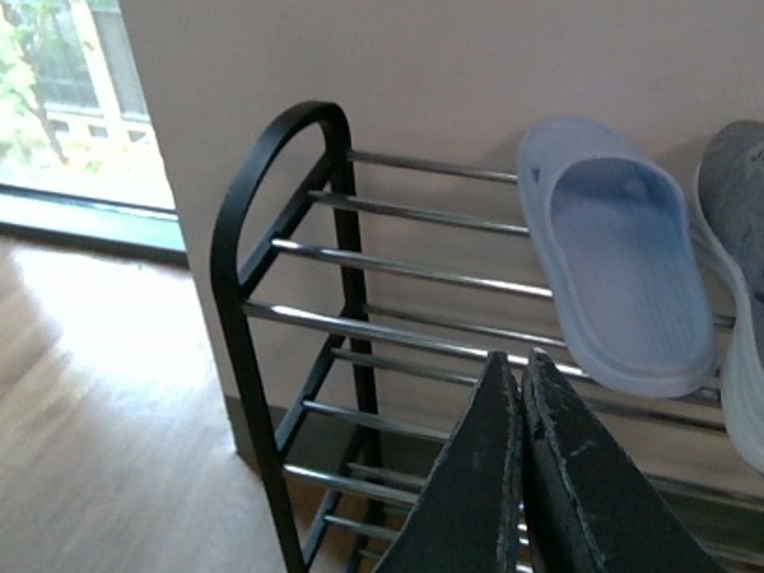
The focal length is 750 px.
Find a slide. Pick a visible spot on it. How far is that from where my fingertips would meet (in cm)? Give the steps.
Where the fingertips would meet: at (516, 373), depth ~ 10.0 cm
Slide: at (617, 243), depth ~ 44.0 cm
Ahead = object depth - fingertip depth = 44.0 - 10.0 = 34.0 cm
Right of the fingertips ~ 8.6 cm
Down from the fingertips ~ -0.1 cm
Total distance = sqrt(ahead**2 + right**2 + down**2) = sqrt(34.0**2 + 8.6**2 + (-0.1)**2) = 35.1 cm
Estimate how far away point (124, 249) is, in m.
1.348
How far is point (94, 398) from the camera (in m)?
1.064
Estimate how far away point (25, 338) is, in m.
1.174
